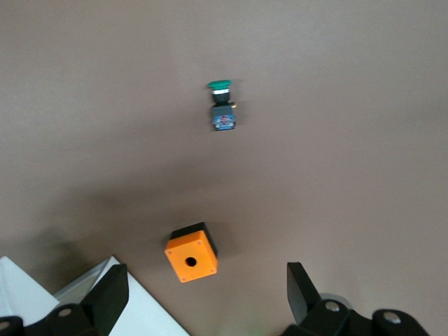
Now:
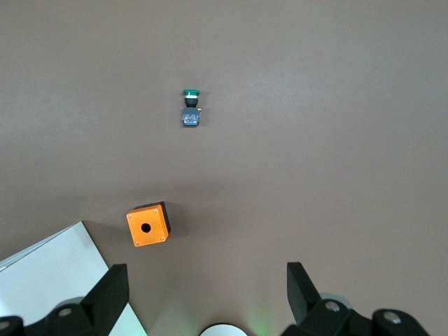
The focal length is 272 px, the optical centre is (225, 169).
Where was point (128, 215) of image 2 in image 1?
[167, 251]
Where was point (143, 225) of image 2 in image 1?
[187, 260]
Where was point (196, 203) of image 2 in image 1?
[243, 218]
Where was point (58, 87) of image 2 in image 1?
[44, 104]
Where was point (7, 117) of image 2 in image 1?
out of view
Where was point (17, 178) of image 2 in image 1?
[28, 219]
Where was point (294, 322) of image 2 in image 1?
on the gripper
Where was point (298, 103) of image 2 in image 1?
[367, 75]
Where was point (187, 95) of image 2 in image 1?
[216, 90]
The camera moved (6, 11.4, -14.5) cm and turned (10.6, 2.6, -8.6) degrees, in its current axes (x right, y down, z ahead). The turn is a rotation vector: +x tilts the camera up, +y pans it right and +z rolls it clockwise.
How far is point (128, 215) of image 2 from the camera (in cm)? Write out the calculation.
Match in image 1: (167, 251)
Lens distortion: small
With the camera's turn undone = (167, 251) rotated by (-10.6, -2.6, 8.6) degrees = (132, 299)
Shift in y = 299 − 215 = 84 px
Pixels from centre = 299 − 169 = 130 px
Depth = (focal length × move down − pixels from centre × move ahead) ÷ shift = (272 × 11.4 − 130 × (-14.5)) ÷ 84 = (3100.8 − (-1885)) ÷ 84 = 4985.8 ÷ 84 = 59.4 cm
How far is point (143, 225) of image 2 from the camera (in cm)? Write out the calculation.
Match in image 1: (187, 260)
Lens distortion: small
With the camera's turn undone = (187, 260) rotated by (-10.6, -2.6, 8.6) degrees = (152, 313)
Shift in y = 313 − 225 = 88 px
Pixels from centre = 313 − 169 = 144 px
Depth = (focal length × move down − pixels from centre × move ahead) ÷ shift = (272 × 11.4 − 144 × (-14.5)) ÷ 88 = (3100.8 − (-2088)) ÷ 88 = 5188.8 ÷ 88 = 59.0 cm
